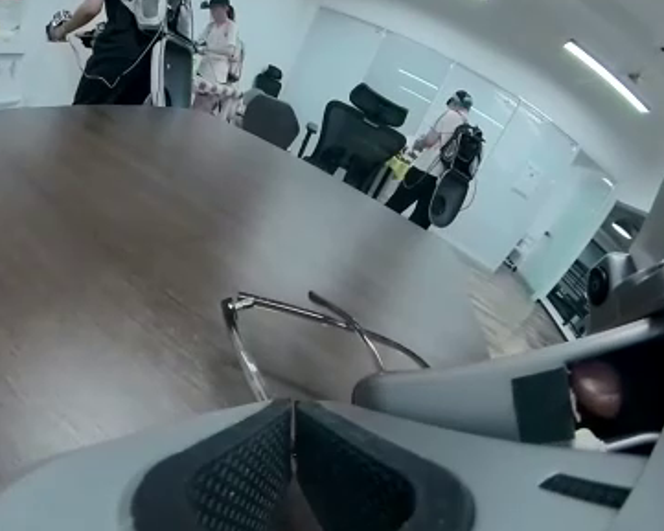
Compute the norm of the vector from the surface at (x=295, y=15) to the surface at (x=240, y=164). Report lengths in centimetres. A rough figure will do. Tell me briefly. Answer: My estimate is 418 centimeters.
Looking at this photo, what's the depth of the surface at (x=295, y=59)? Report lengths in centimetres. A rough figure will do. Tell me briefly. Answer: 350 centimeters, roughly.
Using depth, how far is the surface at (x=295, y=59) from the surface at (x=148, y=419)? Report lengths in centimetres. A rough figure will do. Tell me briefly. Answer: Roughly 463 centimeters in a straight line.
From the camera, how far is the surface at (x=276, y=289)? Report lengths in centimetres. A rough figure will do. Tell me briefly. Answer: It's about 23 centimeters away.
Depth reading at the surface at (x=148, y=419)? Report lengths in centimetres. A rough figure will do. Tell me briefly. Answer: Its depth is about 10 centimeters.
